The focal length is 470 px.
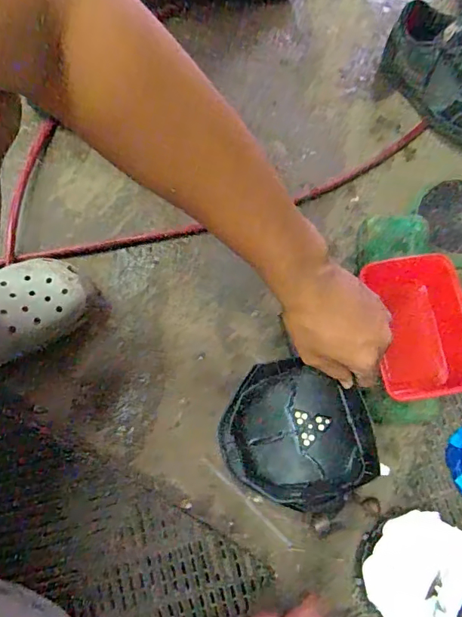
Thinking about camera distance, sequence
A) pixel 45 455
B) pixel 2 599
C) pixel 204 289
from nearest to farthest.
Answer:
pixel 2 599, pixel 45 455, pixel 204 289

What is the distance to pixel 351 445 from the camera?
0.531 m

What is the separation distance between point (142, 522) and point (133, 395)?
0.167 m

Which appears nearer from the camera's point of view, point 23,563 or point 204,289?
point 23,563

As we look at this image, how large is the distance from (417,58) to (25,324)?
0.699 metres

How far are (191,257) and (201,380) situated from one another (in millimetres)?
182

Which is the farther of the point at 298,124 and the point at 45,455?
the point at 298,124

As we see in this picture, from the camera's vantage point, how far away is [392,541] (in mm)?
500

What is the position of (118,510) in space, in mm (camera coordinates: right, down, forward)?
(-144, 257, 576)

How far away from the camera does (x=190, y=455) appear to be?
608 millimetres

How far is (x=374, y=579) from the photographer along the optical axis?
0.492 meters

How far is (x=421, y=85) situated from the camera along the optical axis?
75.6 centimetres

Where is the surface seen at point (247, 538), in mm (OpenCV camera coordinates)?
(20, 292, 563)

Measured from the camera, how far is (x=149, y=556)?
1.814 feet

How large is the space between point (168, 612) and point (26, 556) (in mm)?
186

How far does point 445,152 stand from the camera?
0.746m

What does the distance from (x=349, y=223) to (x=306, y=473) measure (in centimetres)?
39.2

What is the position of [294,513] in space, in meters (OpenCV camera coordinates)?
(0.081, 0.266, 0.574)

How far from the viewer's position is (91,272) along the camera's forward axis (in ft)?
2.276

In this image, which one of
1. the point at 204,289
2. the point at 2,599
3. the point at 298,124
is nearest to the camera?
the point at 2,599

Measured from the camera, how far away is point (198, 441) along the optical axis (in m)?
0.616

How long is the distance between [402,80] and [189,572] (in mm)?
792

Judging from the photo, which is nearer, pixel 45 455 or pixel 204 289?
pixel 45 455
